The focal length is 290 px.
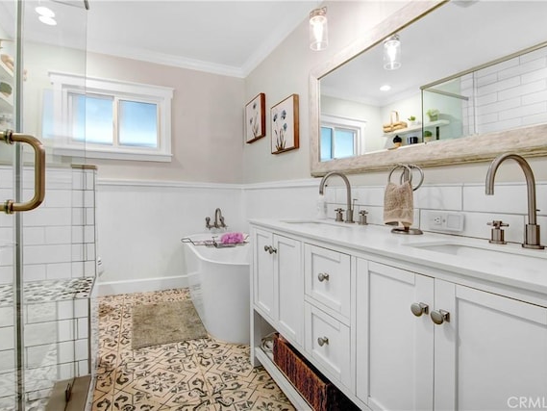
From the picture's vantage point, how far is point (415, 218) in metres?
1.34

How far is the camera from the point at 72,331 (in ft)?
4.35

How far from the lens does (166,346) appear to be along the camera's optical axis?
1.93 m

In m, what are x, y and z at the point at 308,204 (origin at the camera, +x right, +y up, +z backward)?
(0.27, 0.01, -2.26)

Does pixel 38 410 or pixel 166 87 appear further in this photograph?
pixel 166 87

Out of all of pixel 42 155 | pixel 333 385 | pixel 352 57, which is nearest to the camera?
pixel 42 155

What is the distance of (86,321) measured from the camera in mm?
1349

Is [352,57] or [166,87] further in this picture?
[166,87]

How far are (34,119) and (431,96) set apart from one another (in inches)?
70.7

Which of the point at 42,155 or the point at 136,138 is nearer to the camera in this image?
the point at 42,155

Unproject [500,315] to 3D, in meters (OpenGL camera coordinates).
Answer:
(0.44, -0.21, -0.56)

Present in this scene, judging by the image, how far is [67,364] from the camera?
1.35 m

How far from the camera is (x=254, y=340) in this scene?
1.70 m

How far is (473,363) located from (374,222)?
1008mm

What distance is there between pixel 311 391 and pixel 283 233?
666mm

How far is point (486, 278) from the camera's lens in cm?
57

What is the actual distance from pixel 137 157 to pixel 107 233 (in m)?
0.84

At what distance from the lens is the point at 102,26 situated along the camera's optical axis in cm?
263

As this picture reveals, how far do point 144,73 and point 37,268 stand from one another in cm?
245

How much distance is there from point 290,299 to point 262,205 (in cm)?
180

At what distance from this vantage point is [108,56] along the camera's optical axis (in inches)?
116

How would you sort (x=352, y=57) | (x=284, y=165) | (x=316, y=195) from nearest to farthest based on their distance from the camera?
(x=352, y=57) → (x=316, y=195) → (x=284, y=165)

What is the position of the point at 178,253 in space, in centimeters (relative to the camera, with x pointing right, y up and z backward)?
(-107, -54, -324)
